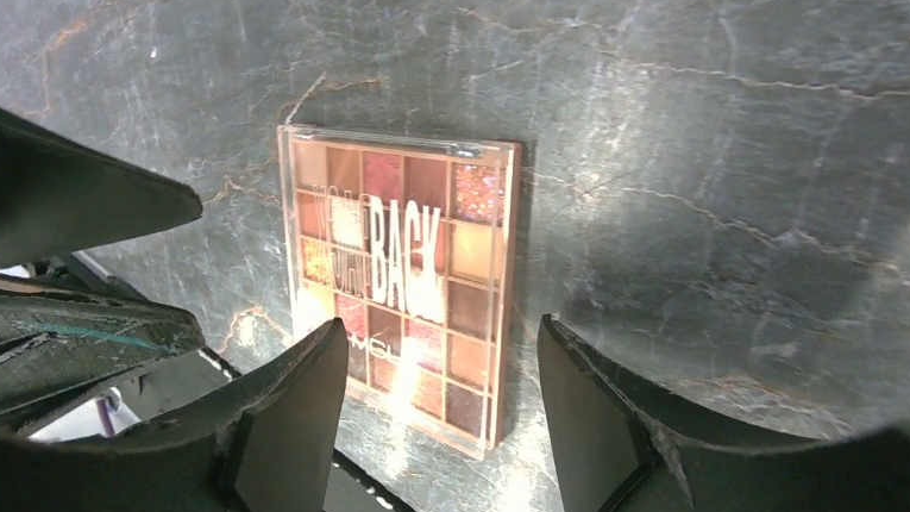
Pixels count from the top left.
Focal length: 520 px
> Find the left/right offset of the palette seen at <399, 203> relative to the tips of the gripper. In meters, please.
It's 0.015 meters left.
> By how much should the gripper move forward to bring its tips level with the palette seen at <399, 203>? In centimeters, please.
5.1 centimeters more.
